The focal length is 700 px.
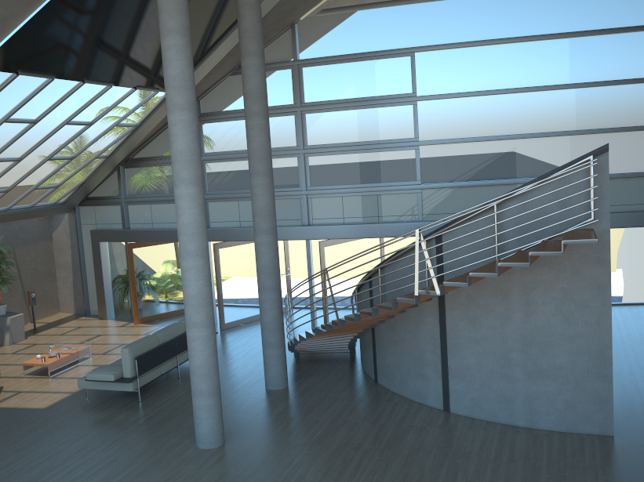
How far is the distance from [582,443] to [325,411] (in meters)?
3.54

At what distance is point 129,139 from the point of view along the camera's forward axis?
15.3m

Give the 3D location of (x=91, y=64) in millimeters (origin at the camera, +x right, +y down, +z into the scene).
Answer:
(-3737, -2861, 11217)

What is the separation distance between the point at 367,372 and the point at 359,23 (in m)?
7.07

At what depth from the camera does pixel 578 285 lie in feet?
28.4

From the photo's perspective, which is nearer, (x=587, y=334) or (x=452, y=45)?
(x=587, y=334)

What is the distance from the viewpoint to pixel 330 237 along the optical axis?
14.6m

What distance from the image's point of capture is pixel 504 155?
13830 mm

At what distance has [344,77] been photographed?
47.1 feet

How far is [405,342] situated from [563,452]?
2.80 meters

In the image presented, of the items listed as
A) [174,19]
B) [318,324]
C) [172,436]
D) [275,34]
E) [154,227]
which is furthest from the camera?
[154,227]

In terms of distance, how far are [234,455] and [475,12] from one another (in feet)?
31.4

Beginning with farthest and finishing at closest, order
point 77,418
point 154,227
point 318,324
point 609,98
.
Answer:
point 154,227 → point 318,324 → point 609,98 → point 77,418

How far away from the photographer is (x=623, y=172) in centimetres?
1357

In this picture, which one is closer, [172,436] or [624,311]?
[172,436]

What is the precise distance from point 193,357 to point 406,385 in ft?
11.1

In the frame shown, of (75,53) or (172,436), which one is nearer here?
(172,436)

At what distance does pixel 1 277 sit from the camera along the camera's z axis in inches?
617

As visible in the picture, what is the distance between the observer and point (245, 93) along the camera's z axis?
1080cm

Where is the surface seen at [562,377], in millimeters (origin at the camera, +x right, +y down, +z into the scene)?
(3046, 1732, 8872)

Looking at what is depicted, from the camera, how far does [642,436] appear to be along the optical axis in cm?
868

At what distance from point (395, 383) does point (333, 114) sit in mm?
6213

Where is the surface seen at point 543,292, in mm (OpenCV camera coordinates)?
(2805, 654, 8823)
